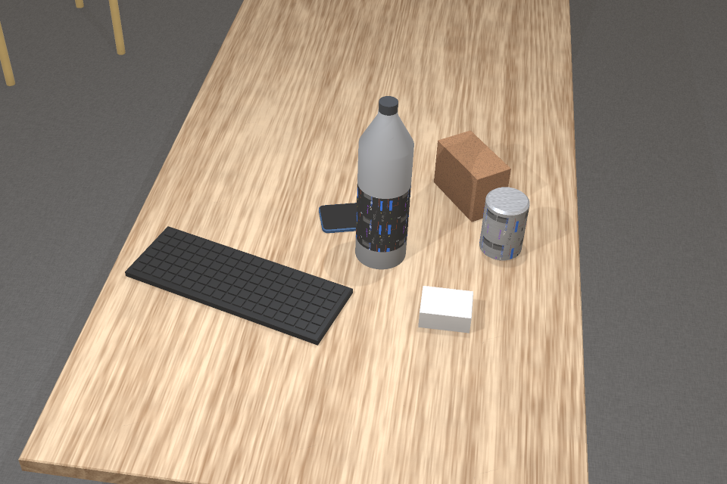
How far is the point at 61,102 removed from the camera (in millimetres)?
3080

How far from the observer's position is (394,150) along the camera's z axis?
4.927ft

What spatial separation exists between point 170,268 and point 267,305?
0.186 metres

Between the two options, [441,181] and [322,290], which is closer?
[322,290]

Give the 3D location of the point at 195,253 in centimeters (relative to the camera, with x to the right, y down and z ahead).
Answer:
(-28.5, 2.0, 165.4)

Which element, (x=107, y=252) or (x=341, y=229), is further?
(x=107, y=252)

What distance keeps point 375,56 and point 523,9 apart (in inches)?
16.97

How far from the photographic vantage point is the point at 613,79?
10.752 feet

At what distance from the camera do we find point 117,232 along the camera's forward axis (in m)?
2.623

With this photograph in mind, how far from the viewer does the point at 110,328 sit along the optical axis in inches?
60.56

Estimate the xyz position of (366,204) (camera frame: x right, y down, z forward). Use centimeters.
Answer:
(0.6, -6.1, 157.6)

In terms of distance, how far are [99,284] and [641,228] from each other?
57.63 inches

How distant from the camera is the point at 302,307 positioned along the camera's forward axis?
61.47 inches

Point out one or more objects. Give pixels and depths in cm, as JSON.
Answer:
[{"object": "bottle", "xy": [384, 188], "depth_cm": 154.1}, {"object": "box", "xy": [446, 309], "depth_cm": 154.1}]

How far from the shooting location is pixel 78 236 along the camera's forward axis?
8.554ft

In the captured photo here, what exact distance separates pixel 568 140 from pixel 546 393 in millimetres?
671

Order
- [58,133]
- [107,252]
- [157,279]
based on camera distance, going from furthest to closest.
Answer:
[58,133], [107,252], [157,279]

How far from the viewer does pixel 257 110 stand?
200.7cm
